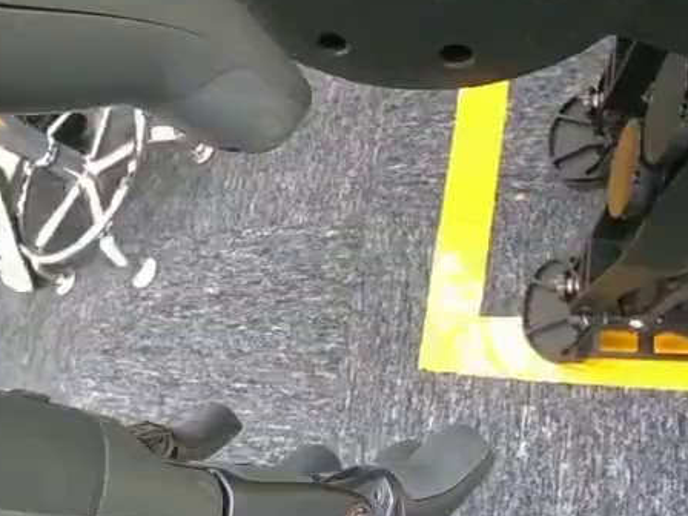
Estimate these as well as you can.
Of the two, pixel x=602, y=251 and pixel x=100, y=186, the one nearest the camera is pixel x=602, y=251.
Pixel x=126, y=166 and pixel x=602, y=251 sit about 71.9 cm from each other.
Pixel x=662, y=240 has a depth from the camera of 35.8 cm.
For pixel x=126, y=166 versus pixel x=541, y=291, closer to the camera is pixel x=541, y=291.
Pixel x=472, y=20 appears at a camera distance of 14.9 cm.
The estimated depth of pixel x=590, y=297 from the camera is 47.9 cm.
